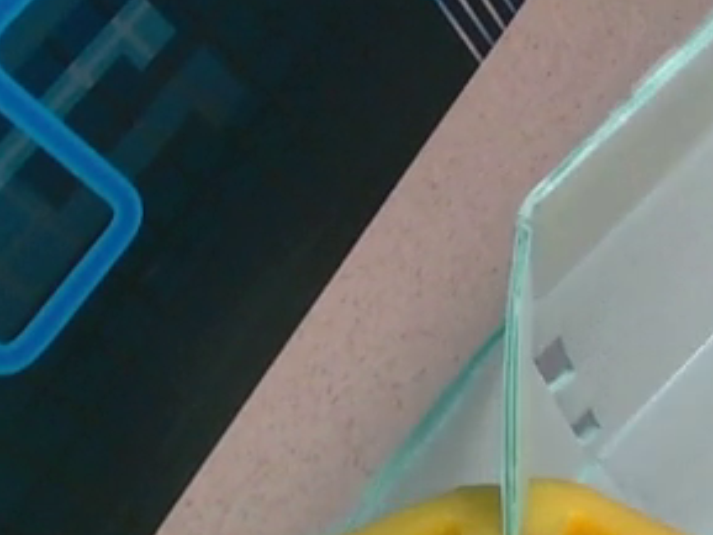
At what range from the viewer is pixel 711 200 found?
0.522ft

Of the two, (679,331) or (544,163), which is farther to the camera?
(544,163)

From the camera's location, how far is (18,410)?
588mm

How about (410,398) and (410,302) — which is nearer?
(410,398)

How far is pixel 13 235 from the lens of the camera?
56.5cm

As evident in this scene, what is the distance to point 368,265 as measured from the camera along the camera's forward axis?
0.69m

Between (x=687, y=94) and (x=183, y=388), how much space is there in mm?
533

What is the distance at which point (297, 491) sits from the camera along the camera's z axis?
1.993ft

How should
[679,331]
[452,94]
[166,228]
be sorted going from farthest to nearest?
[452,94]
[166,228]
[679,331]

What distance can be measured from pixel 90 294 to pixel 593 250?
0.49 meters

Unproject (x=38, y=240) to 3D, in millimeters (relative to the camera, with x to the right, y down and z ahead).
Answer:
(-177, -17, 574)

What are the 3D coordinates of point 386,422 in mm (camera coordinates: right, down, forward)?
(20, 94, 597)

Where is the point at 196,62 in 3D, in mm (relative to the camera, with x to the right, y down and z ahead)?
(-98, -128, 610)

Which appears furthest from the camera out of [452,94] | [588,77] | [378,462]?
[452,94]

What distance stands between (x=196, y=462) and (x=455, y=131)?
0.30 metres

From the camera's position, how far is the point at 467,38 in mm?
746

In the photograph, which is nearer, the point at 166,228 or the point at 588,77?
the point at 166,228

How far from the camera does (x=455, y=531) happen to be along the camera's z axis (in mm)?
82

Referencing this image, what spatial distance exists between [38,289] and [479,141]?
31.5 centimetres

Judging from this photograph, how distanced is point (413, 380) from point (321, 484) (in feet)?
0.27

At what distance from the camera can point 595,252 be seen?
148mm

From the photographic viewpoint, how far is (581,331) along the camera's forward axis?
0.483 ft

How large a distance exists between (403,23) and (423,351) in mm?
249
